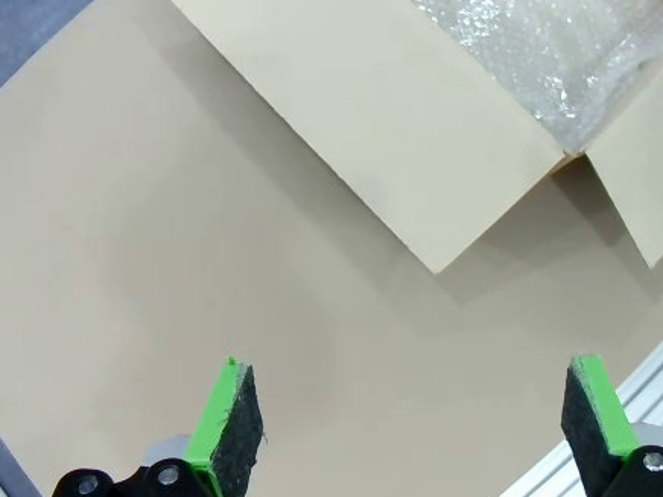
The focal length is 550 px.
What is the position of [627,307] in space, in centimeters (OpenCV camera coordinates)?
(25.4, 5.4, 42.8)

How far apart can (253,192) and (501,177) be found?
0.203 m

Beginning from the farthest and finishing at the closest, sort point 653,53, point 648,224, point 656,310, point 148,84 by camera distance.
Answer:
point 148,84 → point 656,310 → point 653,53 → point 648,224

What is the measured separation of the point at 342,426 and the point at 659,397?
0.388 metres

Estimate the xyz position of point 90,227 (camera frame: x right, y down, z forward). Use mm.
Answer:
(-216, -17, 462)

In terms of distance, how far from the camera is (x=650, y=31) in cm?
42.8

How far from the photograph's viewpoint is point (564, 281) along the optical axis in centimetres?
43.4

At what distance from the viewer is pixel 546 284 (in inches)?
17.11

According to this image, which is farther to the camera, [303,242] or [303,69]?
[303,242]

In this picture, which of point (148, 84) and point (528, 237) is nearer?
point (528, 237)

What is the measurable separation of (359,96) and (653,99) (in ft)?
0.703

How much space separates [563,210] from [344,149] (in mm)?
196

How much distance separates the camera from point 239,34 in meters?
0.411

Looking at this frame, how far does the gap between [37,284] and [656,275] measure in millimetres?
560

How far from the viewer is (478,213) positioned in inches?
14.73

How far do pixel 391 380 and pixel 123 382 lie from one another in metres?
0.230

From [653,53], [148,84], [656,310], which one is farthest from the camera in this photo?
[148,84]

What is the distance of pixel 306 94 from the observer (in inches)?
15.81

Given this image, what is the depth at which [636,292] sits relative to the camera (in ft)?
1.407

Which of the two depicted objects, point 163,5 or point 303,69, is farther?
point 163,5

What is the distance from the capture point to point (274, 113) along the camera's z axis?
45.9cm

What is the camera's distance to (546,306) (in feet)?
1.422

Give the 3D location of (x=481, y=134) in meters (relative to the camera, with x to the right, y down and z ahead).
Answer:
(0.101, -0.078, 0.360)
